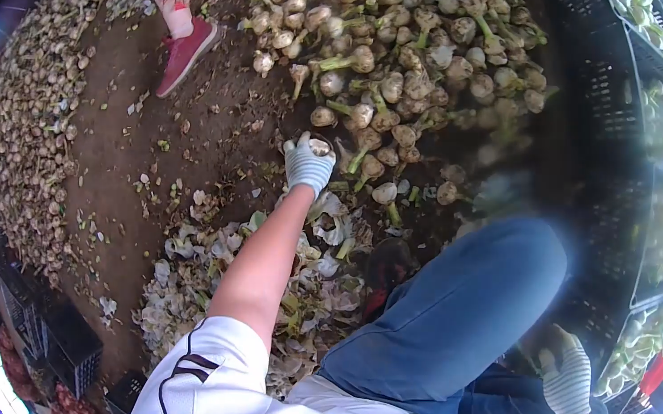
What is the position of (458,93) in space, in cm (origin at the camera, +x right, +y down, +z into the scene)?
(28.6, -26.9, 55.2)

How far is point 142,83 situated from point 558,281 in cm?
112.6

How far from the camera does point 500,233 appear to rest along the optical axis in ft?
0.980

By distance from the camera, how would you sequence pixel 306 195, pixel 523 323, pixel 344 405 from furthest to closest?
pixel 306 195, pixel 344 405, pixel 523 323

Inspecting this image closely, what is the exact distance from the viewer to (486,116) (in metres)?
0.533

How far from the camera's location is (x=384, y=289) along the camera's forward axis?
1.908 feet

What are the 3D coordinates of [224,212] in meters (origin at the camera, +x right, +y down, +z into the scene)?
(-0.279, 0.012, 0.679)

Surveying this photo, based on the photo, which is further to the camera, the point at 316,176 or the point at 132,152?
the point at 132,152

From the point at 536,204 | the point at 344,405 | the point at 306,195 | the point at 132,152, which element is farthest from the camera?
the point at 132,152

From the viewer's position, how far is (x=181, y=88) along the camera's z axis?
2.154ft

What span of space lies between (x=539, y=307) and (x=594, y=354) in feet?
1.226

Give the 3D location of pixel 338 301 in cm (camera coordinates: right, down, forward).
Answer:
(1.2, 21.3, 60.3)

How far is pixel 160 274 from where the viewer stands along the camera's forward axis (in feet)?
2.263

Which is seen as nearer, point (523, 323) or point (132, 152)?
point (523, 323)

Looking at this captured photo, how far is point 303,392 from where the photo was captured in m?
0.366

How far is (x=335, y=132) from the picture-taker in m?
0.618

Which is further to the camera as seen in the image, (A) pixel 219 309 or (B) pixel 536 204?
(B) pixel 536 204

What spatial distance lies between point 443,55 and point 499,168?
288mm

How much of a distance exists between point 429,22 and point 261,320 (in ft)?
1.997

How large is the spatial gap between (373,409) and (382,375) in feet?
0.173

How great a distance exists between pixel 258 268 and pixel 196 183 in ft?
1.531

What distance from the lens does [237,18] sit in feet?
2.009

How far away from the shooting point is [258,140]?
0.657 meters
